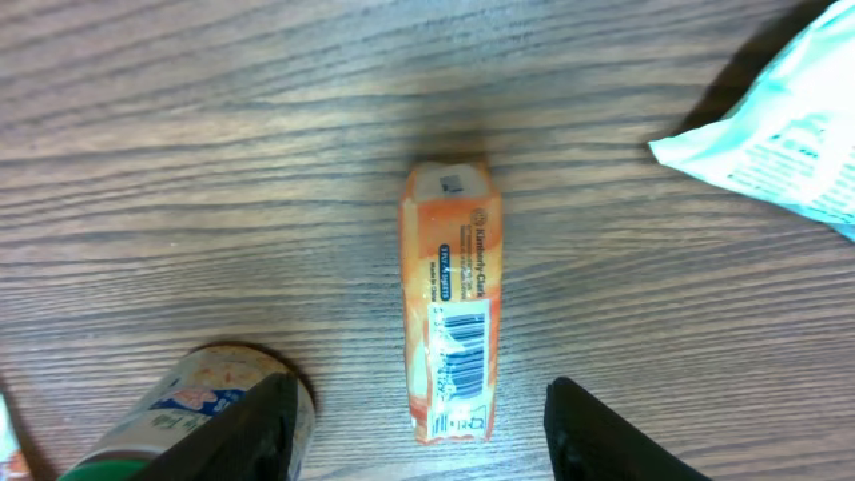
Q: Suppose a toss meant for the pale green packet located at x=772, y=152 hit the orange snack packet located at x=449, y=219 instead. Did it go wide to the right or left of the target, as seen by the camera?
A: left
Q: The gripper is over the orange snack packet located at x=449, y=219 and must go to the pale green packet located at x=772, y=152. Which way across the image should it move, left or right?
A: right
